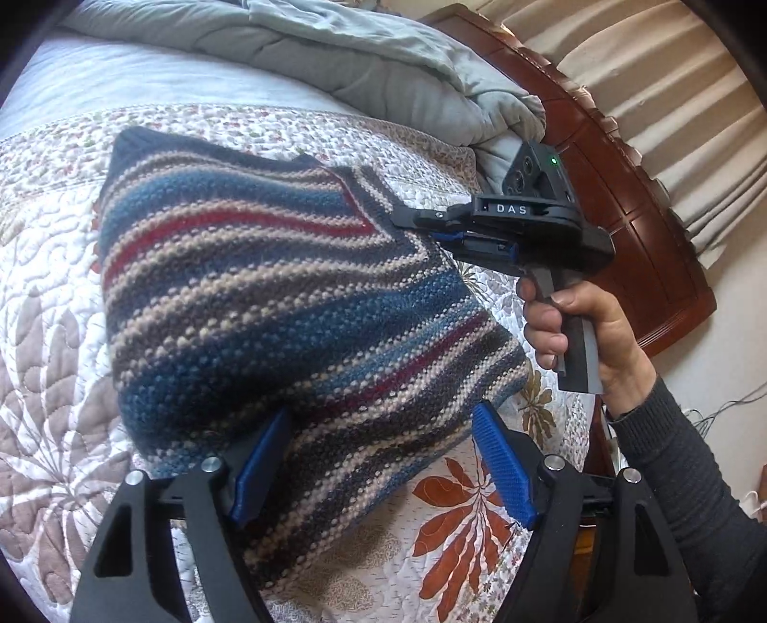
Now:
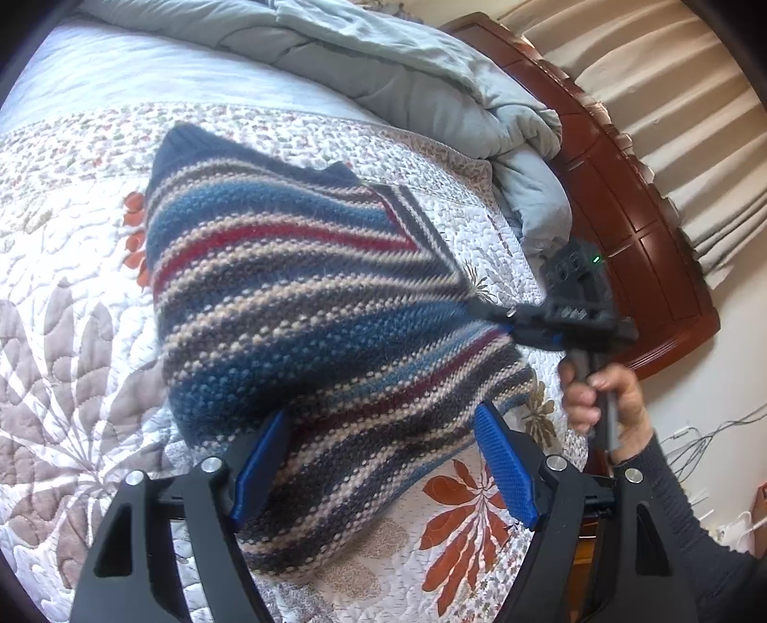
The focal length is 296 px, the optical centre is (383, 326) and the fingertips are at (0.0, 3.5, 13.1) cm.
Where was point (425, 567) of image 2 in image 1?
[421, 574]
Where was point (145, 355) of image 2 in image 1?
[107, 360]
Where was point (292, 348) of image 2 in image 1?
[243, 342]
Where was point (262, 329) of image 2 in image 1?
[209, 321]
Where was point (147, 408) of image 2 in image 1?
[114, 416]
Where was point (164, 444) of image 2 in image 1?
[132, 453]
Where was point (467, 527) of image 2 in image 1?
[464, 529]
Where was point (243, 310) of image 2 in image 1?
[188, 302]
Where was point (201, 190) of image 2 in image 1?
[137, 189]
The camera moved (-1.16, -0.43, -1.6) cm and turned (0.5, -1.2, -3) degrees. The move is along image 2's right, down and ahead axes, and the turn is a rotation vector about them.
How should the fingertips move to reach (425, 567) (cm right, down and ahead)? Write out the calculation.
Same point in image 1: (421, 574)
Lens distortion: too large to triangulate
Depth ≈ 16.9 cm
Right of the camera ≈ 3.3 cm
Down from the camera ≈ 18.5 cm
Offset = (right, down, depth) - fingertips = (3.3, 18.5, 16.9) - (0.0, 3.5, 13.1) = (3.3, 15.0, 3.8) cm
Between the fingers? no
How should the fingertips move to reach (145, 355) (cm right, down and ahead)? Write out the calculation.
Same point in image 1: (107, 360)
Lens distortion: too large to triangulate
Depth ≈ 12.5 cm
Right of the camera ≈ -13.4 cm
Down from the camera ≈ 1.6 cm
Offset = (right, down, depth) - fingertips = (-13.4, 1.6, 12.5) - (0.0, 3.5, 13.1) = (-13.4, -1.9, -0.6) cm
Between the fingers? no
